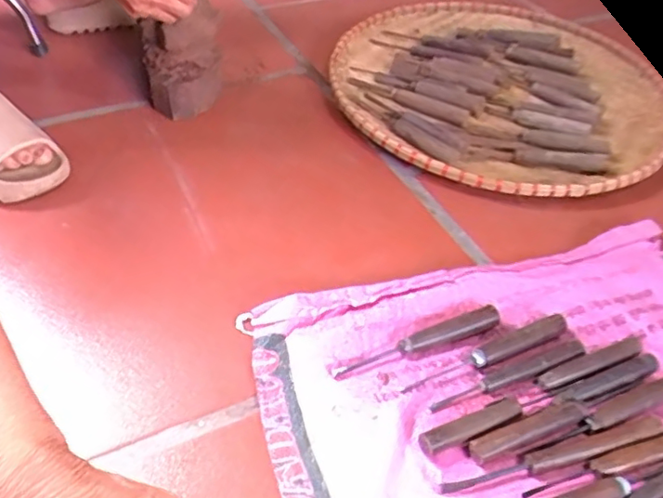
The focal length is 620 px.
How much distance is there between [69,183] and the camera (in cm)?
73.9

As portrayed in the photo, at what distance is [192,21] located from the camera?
2.503ft

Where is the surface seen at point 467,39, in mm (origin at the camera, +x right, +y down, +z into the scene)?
(210, -324, 953)

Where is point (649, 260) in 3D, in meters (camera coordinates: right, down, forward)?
(0.338, 0.012, 0.661)

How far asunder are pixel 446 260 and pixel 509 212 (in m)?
0.13

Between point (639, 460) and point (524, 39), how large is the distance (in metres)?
0.67

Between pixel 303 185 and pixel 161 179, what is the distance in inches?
6.92

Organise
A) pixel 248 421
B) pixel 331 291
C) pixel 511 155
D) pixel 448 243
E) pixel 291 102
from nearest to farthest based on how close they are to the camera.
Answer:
1. pixel 248 421
2. pixel 331 291
3. pixel 448 243
4. pixel 511 155
5. pixel 291 102

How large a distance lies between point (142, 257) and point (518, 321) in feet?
1.31

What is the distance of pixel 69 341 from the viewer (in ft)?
1.89

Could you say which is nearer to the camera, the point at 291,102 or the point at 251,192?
the point at 251,192

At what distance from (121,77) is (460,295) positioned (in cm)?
60.7

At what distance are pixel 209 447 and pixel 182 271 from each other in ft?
0.66

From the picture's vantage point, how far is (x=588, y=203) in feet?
2.41

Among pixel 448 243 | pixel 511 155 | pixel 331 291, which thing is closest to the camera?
pixel 331 291

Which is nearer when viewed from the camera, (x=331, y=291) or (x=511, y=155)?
(x=331, y=291)

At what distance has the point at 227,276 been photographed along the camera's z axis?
0.64 meters

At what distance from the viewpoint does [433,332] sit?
59.5 centimetres

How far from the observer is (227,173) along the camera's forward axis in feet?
2.46

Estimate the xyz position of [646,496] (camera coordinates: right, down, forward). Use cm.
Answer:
(24.8, 19.5, 49.3)

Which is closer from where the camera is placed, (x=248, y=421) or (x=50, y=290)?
(x=248, y=421)

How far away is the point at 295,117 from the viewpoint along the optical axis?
85.6 cm

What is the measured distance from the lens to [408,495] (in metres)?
0.49
